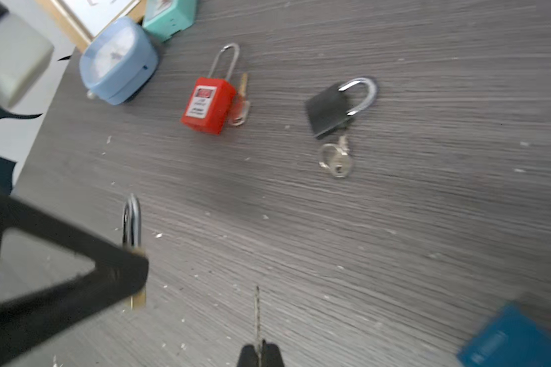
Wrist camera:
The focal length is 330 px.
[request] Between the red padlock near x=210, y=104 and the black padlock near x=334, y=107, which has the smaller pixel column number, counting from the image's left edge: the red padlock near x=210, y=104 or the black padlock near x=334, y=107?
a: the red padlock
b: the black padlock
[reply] a
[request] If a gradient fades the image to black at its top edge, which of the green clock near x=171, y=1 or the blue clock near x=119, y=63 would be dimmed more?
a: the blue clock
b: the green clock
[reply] b
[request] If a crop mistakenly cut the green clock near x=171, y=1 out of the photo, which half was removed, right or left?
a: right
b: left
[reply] b
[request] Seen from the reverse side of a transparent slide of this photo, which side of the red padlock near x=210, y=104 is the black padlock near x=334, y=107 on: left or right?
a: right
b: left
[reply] b
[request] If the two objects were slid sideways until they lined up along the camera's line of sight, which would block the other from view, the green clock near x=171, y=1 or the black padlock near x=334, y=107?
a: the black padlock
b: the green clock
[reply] a
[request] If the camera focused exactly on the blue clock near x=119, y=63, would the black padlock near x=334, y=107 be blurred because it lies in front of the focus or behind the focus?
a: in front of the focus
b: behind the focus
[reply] a
